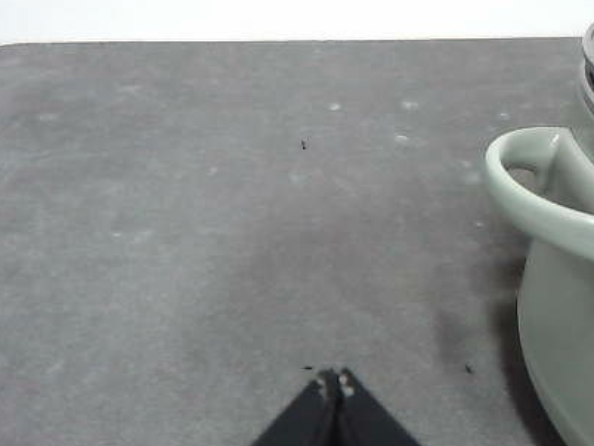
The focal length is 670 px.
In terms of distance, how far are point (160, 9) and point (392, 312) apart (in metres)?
0.53

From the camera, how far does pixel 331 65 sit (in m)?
0.68

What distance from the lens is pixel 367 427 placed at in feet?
0.34

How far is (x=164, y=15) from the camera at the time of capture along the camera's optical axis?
29.46 inches

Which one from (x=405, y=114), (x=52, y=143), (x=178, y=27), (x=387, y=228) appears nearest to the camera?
(x=387, y=228)

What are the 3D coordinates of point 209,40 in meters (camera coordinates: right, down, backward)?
(-0.096, -0.201, -0.761)

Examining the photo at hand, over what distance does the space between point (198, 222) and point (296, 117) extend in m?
0.18

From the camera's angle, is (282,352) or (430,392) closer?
(430,392)

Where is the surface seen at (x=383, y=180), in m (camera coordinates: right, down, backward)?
(0.060, -0.029, -0.466)

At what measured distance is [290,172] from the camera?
48.1 cm

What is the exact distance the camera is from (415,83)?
0.63 meters

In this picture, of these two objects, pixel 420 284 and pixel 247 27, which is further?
pixel 247 27

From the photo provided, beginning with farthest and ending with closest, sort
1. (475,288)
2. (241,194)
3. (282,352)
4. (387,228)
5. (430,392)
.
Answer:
(241,194)
(387,228)
(475,288)
(282,352)
(430,392)

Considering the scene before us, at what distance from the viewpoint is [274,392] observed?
0.966ft

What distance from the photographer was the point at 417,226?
0.41 m

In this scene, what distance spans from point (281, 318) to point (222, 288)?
0.04 metres

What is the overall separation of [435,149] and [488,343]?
0.22 metres

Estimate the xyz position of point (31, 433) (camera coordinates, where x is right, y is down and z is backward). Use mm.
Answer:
(-108, 86, -278)

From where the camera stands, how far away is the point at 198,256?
1.278ft

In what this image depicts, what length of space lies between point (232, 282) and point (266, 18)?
18.19 inches

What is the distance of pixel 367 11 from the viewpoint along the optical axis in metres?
0.75

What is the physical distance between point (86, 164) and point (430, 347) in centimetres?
29.9

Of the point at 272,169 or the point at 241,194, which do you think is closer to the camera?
the point at 241,194
